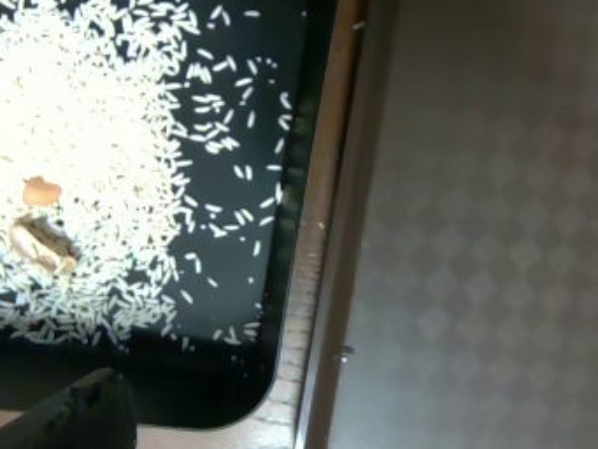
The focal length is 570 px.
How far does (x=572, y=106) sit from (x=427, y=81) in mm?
66

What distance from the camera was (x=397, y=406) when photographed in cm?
25.2

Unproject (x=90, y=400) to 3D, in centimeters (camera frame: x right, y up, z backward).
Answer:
(-3.1, -2.6, -9.1)

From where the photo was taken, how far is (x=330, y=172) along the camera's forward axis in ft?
0.782

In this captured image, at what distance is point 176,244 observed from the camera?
24.5 centimetres

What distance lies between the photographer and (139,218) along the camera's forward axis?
243 mm

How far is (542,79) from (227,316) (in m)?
0.170

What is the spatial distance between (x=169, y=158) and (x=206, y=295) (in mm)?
59

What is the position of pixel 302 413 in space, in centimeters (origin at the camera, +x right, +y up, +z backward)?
(0.2, -8.1, -25.1)

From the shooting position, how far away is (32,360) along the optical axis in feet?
0.815

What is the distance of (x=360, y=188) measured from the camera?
240 millimetres

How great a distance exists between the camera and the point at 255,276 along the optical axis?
246 millimetres

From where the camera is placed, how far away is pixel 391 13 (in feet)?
0.761

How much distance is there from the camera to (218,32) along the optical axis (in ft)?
0.768

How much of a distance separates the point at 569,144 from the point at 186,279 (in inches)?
6.89

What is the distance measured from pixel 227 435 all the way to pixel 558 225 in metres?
0.171

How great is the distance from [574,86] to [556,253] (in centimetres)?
7.4

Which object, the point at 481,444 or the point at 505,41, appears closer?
the point at 505,41

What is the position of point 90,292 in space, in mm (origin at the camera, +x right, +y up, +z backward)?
(-85, -27, -247)
